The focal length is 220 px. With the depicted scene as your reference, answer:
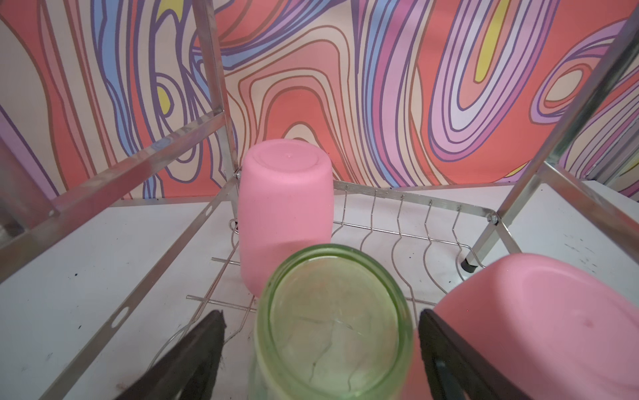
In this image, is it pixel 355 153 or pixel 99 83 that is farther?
pixel 355 153

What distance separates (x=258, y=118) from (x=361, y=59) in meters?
0.170

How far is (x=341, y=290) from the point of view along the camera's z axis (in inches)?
3.85

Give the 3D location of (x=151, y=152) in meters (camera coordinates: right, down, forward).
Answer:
(-0.113, -0.028, 0.148)

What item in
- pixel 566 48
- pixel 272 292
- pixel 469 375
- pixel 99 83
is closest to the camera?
pixel 469 375

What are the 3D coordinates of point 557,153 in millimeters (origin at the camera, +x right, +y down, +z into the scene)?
(209, -36, 197)

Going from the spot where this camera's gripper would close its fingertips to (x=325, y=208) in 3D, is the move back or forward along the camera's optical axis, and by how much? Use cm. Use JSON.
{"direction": "forward", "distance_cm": 5.4}

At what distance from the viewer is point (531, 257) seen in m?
0.101

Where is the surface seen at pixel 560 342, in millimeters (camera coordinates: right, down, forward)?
(81, 46, 75)

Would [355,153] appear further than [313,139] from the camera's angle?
Yes

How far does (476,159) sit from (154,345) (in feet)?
1.893

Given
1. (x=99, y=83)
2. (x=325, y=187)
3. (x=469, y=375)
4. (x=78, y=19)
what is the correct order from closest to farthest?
1. (x=469, y=375)
2. (x=325, y=187)
3. (x=78, y=19)
4. (x=99, y=83)

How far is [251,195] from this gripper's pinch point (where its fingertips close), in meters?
0.080

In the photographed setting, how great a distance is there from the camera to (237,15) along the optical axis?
26.7cm

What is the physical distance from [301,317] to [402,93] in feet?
1.198

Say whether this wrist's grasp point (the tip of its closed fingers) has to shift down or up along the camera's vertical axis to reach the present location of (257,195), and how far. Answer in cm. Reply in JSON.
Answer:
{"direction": "up", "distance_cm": 5.2}

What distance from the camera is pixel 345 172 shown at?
417 millimetres

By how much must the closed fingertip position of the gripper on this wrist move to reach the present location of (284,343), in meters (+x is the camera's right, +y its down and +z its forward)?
(-0.013, -0.001, -0.012)

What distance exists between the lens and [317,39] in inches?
11.68

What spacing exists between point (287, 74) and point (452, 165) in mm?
365

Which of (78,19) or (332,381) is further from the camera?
(78,19)

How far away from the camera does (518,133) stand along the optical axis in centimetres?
45.2

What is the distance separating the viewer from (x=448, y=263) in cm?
29.9

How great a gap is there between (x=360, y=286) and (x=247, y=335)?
164 mm

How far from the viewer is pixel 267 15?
0.895 ft

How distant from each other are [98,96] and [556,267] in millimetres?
448

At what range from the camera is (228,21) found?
0.268 m
